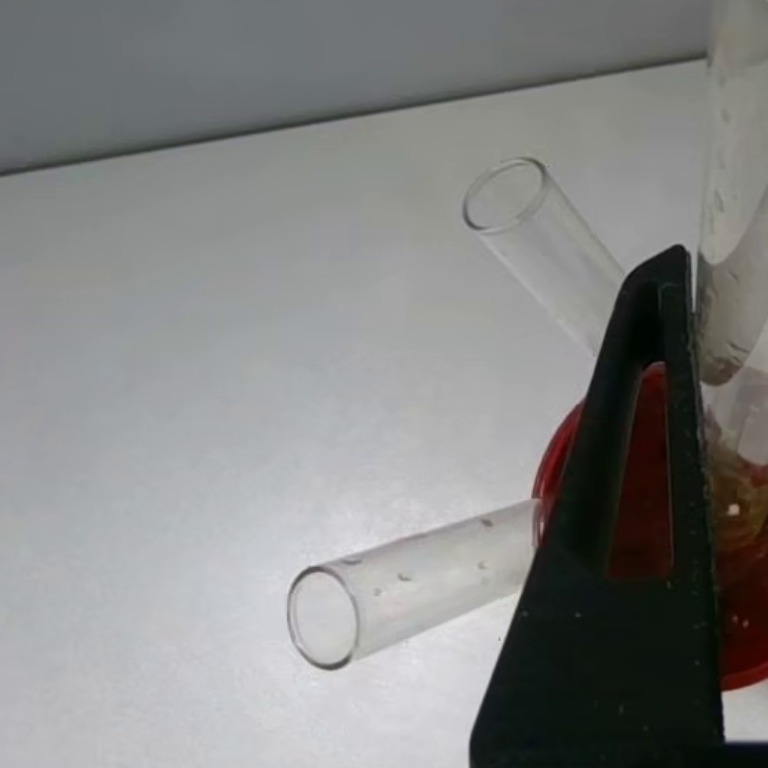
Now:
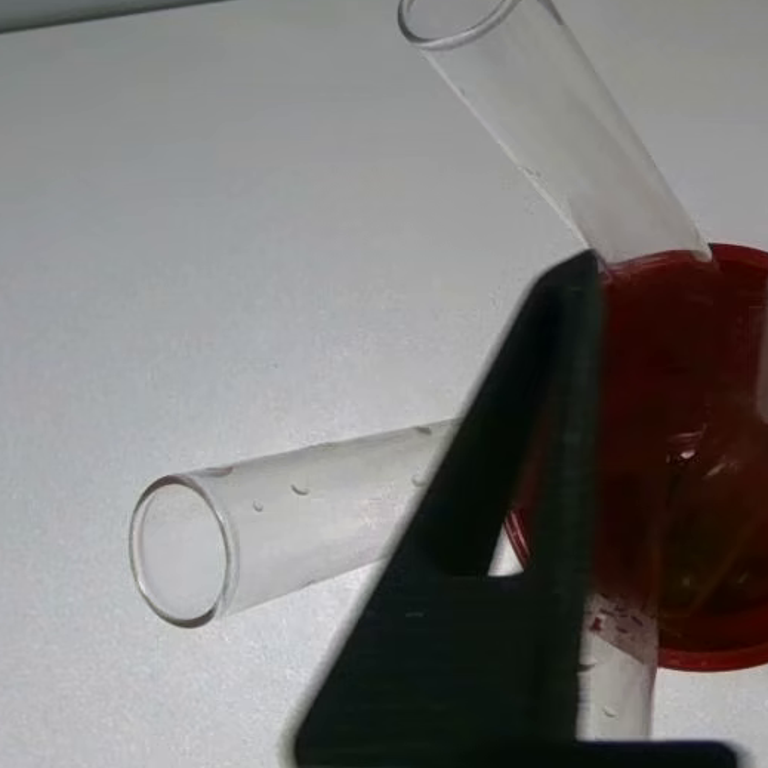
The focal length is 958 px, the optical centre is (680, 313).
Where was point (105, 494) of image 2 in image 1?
[194, 558]
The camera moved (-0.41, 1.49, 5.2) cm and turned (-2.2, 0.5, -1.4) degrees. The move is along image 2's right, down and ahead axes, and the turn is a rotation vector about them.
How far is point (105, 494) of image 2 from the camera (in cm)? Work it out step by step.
In image 1: (194, 558)
Lens distortion: small
With the camera's turn undone = (194, 558) rotated by (2.2, -0.5, 1.4) degrees = (182, 508)
Parallax in x = 182 - 105 = 77 px
Pixels from centre = 182 - 680 = -498 px
Depth = (focal length * move right - pixels from centre * move ahead) / parallax = (958 * (-0.41) - (-498) * 5.2) / 77 = (-392.78 - (-2589.6)) / 77 = 2196.82 / 77 = 28.5 cm
